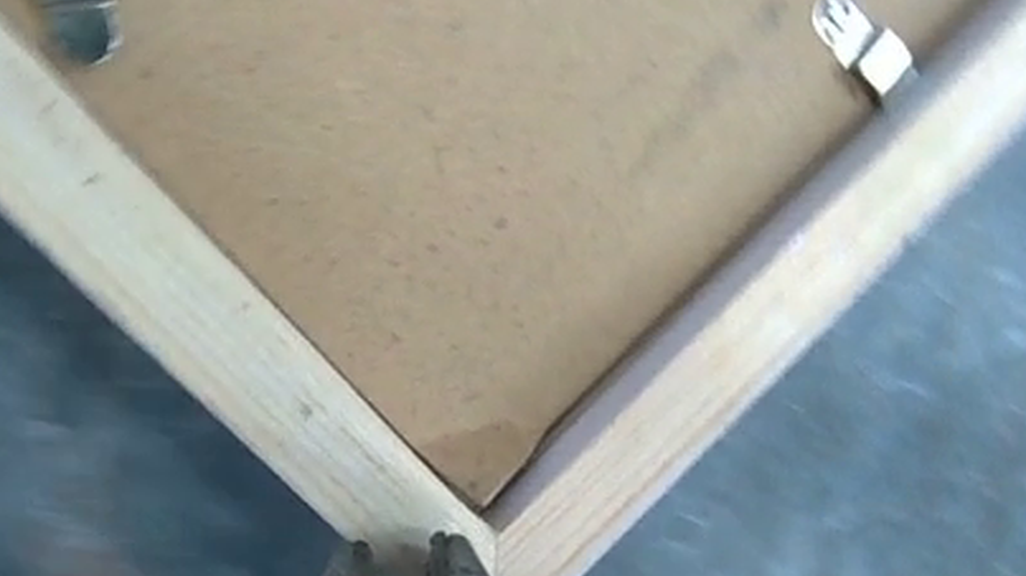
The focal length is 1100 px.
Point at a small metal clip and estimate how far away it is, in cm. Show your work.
Position in the image: (867, 46)
Edges: (817, 3), (902, 82)
Size in the image = sqrt((902 - 817)**2 + (82 - 3)**2) = 116 px
True size ~ 1.9 cm
Depth = focal length * true size / size in the image = 1100 * 1.9 / 116 = 18.0 cm
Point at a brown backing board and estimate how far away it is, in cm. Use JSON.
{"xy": [468, 85], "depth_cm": 15.4}
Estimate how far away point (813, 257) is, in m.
0.165
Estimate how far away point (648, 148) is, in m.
0.166
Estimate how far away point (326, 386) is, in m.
0.134
